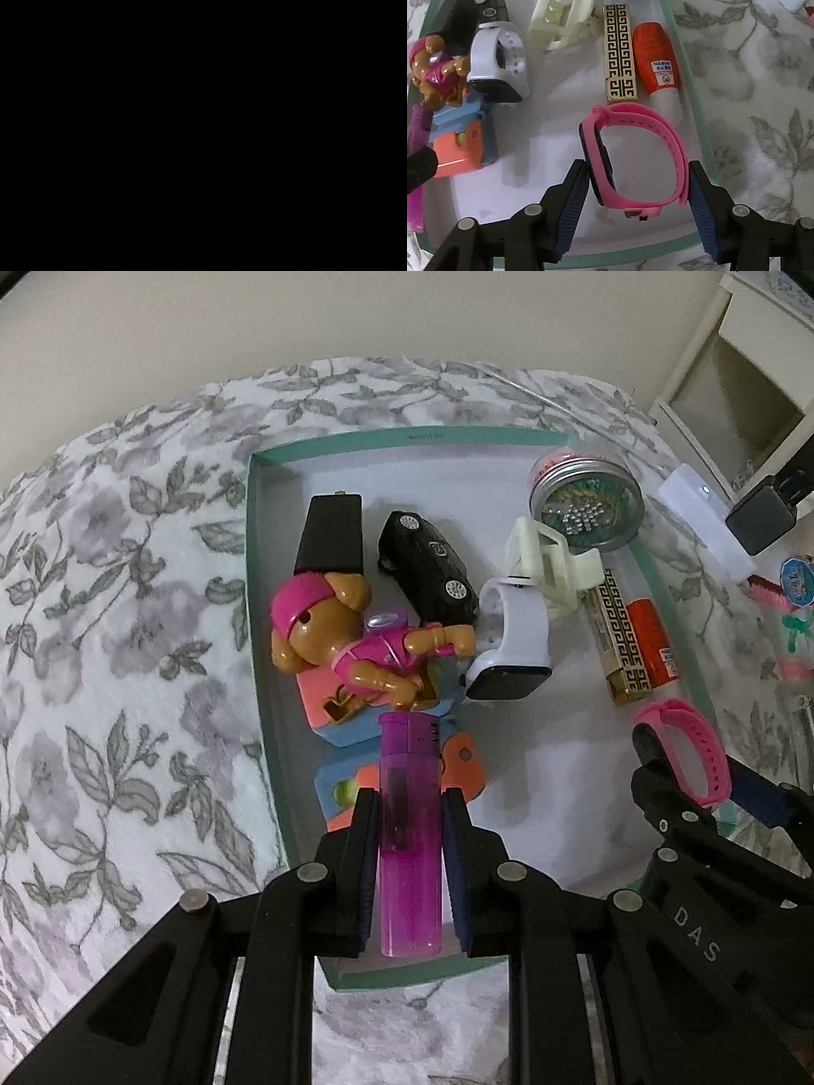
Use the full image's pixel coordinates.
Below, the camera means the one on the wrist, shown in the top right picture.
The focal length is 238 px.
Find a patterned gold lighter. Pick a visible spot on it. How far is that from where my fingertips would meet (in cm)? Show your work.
Where the fingertips would meet: pixel (636, 168), depth ≈ 12.9 cm
Patterned gold lighter: pixel (621, 51), depth ≈ 16.1 cm
Forward = object depth - fingertip depth = 16.1 - 12.9 = 3.2 cm
Right of the fingertips ≈ -1.0 cm
Down from the fingertips ≈ -7.2 cm
Straight-line distance = √(forward² + right² + down²) = √(3.2² + (-1.0)² + (-7.2)²) = 7.9 cm
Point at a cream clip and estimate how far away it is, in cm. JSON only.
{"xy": [559, 17], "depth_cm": 15.9}
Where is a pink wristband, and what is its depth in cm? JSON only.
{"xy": [634, 163], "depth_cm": 15.5}
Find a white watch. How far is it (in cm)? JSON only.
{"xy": [495, 63], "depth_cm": 11.9}
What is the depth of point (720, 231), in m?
0.07
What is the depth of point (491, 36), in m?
0.12
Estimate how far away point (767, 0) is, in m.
0.20
